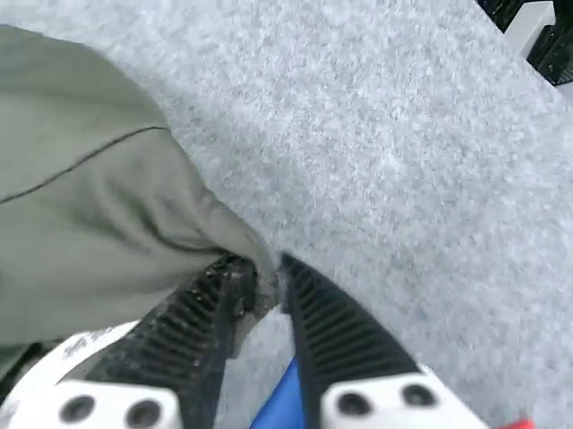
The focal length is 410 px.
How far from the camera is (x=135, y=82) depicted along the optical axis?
0.186m

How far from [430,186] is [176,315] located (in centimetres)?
17.1

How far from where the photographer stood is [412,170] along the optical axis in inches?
8.81

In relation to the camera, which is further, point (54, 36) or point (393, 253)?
point (393, 253)

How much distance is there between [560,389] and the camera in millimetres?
252

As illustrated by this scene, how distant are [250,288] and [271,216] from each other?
0.259 ft

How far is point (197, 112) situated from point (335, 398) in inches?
5.96

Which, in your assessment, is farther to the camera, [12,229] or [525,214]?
[525,214]

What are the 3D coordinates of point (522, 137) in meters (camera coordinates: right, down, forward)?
(0.142, -0.042, 0.241)

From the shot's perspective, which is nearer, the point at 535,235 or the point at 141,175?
the point at 141,175

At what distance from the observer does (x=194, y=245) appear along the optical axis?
142 millimetres

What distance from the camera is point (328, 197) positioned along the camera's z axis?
0.695 ft

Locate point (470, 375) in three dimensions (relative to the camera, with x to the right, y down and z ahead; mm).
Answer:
(109, 97, 235)

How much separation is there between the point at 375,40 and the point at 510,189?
0.118 metres

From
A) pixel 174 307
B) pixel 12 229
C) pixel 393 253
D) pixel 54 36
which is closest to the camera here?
pixel 174 307

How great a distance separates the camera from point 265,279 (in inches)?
5.30

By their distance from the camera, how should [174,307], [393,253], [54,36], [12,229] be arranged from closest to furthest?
[174,307] < [12,229] < [54,36] < [393,253]

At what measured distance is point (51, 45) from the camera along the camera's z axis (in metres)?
0.169

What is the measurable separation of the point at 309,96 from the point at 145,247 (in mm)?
115

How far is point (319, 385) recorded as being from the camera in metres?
0.083

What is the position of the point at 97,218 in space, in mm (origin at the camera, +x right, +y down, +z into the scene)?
(-63, 4, 139)

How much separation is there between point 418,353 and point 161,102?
189mm

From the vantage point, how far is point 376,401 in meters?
0.075
